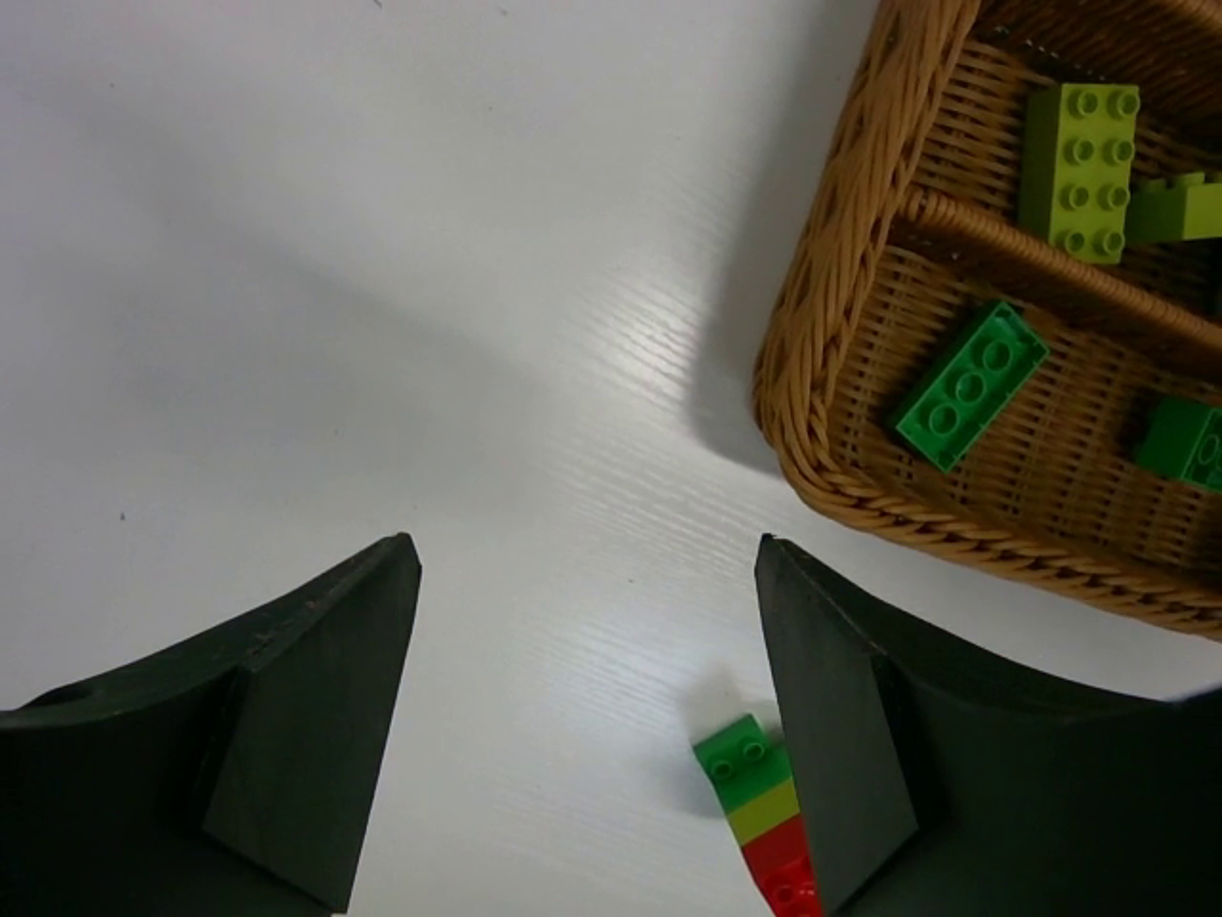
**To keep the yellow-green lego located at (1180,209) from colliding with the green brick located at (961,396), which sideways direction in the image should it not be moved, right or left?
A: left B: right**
A

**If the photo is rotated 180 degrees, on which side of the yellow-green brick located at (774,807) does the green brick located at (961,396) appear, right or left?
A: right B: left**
B

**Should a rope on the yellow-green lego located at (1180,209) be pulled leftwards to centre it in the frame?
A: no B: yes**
B

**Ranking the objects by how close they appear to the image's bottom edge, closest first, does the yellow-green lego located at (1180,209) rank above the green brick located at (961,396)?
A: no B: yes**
A

